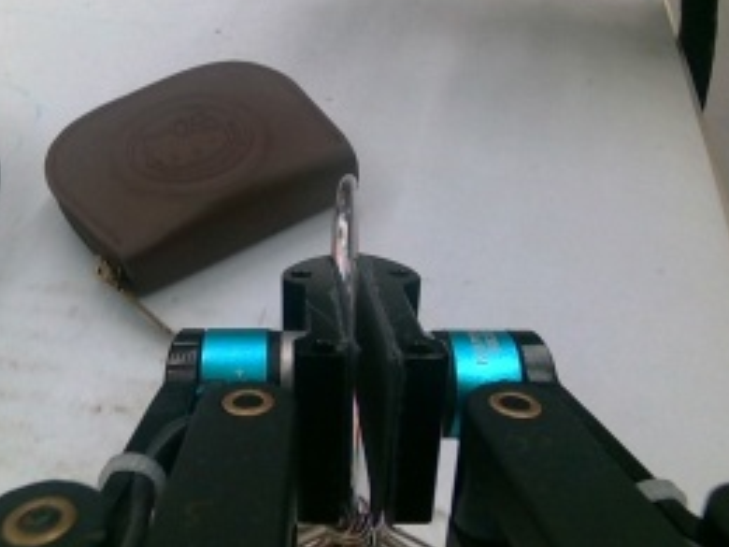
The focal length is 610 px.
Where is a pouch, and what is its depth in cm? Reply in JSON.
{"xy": [203, 161], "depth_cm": 22.1}
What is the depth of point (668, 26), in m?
0.333
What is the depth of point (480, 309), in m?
0.211
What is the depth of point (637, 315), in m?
0.208
